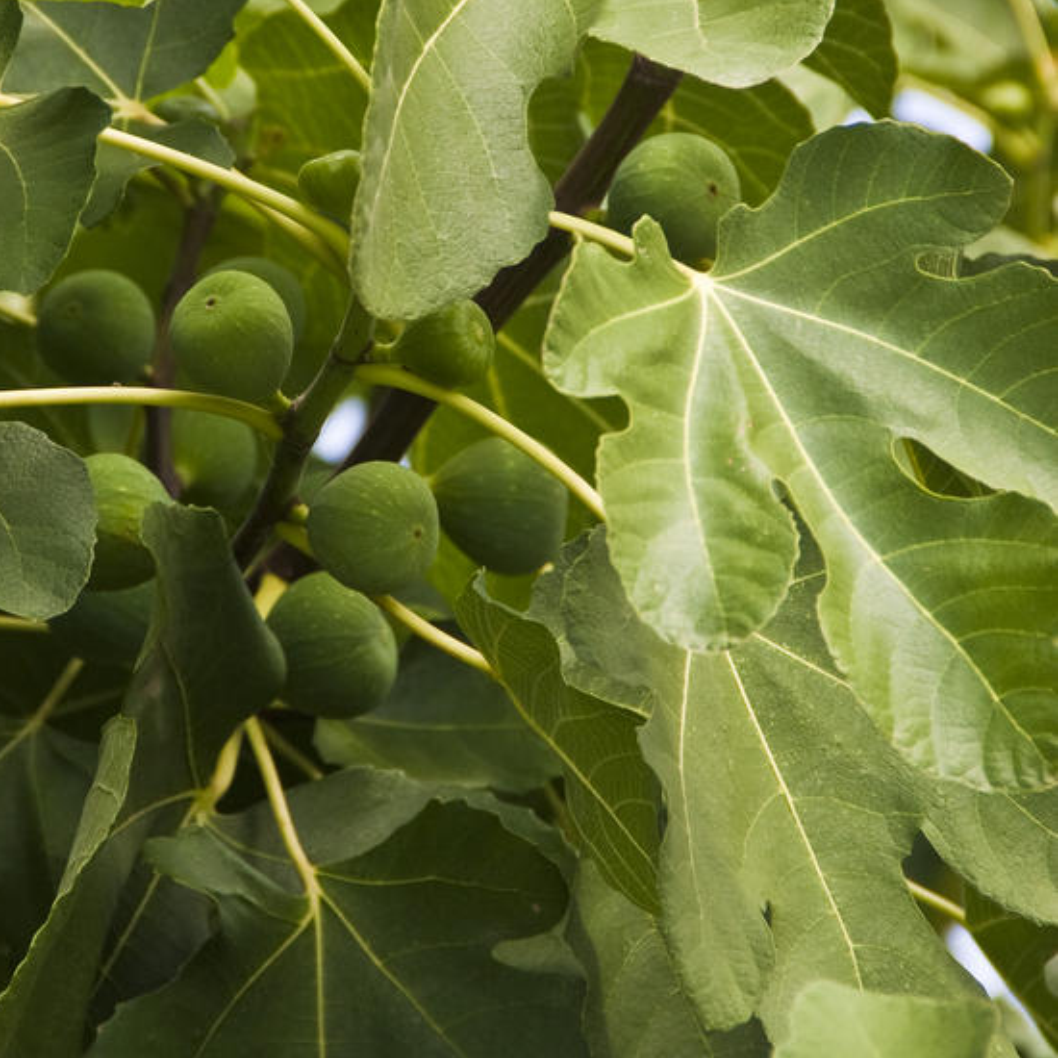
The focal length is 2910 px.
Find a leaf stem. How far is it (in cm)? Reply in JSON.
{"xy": [102, 395], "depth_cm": 79.8}
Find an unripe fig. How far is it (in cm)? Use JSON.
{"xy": [231, 337], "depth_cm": 78.9}
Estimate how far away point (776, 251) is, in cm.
74.2
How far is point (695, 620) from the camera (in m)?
0.651
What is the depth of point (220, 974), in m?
0.770
